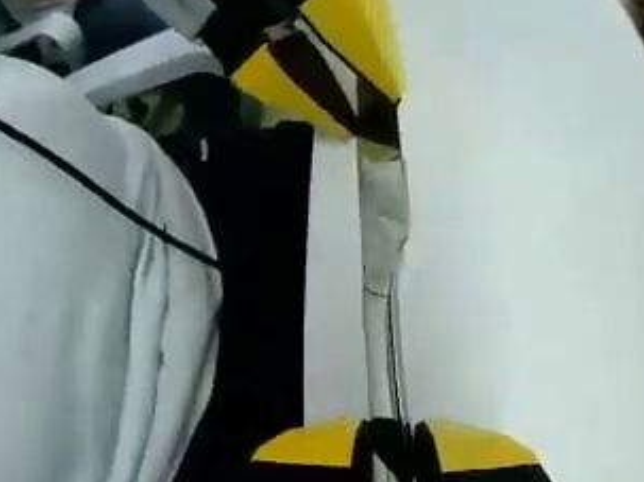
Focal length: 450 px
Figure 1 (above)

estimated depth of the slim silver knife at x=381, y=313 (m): 0.136
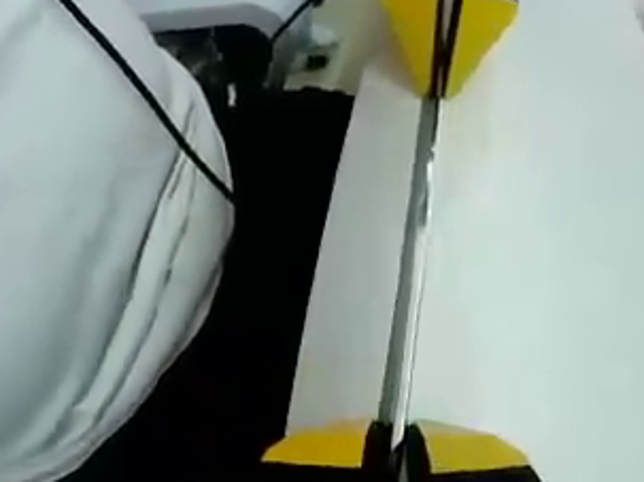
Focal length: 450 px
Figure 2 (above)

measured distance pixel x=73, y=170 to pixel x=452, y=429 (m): 0.184
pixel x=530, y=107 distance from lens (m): 0.167
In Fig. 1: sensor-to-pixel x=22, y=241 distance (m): 0.172
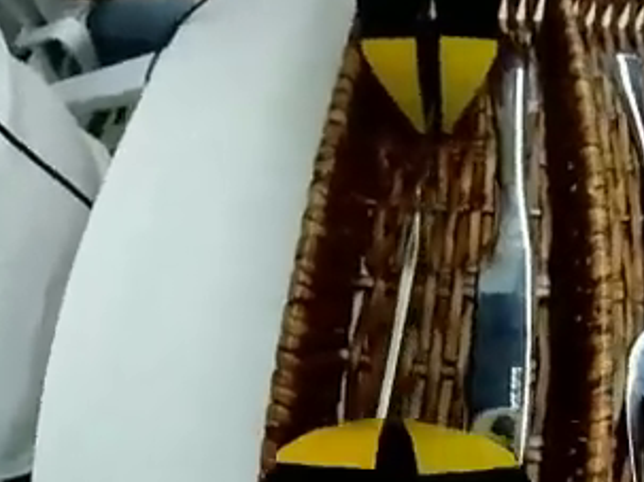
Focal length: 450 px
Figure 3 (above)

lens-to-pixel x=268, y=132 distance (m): 0.223
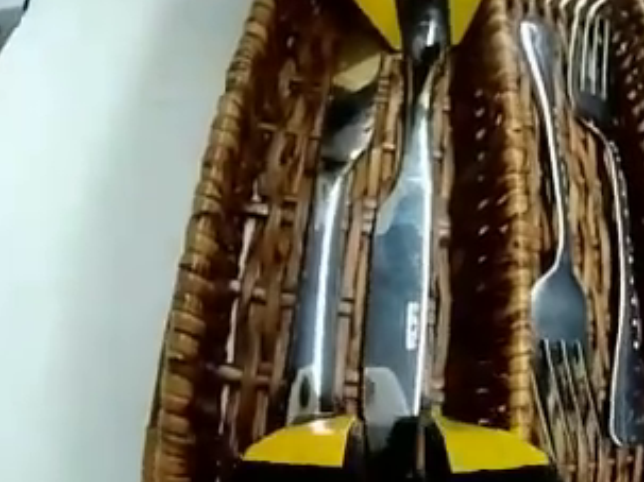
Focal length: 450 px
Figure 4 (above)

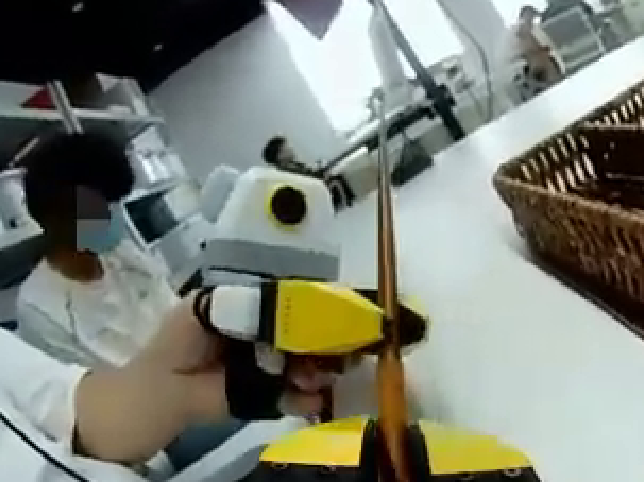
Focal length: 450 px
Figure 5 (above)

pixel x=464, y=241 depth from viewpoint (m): 0.366
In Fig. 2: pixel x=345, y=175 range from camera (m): 0.158
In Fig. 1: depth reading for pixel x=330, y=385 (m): 0.130
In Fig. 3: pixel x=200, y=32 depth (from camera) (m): 0.281
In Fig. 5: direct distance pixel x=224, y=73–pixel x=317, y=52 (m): 0.927
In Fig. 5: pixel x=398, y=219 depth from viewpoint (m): 0.569
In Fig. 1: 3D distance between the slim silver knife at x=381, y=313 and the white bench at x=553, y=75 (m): 0.119
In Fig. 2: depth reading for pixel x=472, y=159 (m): 0.157
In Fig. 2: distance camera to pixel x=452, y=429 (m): 0.103
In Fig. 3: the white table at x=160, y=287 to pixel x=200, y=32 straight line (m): 0.181
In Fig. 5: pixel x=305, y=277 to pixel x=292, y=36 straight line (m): 4.126
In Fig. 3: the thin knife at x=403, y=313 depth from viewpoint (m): 0.158
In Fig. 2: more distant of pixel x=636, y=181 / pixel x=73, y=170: pixel x=73, y=170
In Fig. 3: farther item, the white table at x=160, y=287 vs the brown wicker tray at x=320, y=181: white table
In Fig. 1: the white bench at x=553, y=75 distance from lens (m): 0.157
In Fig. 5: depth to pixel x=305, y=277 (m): 0.241
